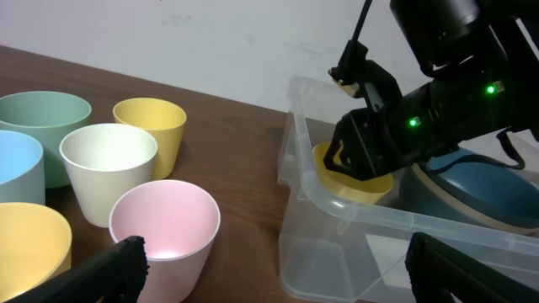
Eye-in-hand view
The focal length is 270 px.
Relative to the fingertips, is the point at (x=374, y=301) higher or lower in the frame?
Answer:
lower
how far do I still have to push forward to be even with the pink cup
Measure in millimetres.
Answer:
119
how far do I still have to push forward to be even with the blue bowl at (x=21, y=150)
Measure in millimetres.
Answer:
137
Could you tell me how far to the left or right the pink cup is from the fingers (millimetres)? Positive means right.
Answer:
-92
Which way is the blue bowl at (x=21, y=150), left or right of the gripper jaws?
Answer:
left
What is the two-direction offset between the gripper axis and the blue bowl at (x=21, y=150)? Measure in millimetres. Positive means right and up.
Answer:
-213, -28
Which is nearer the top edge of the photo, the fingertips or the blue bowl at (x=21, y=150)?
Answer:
the blue bowl at (x=21, y=150)
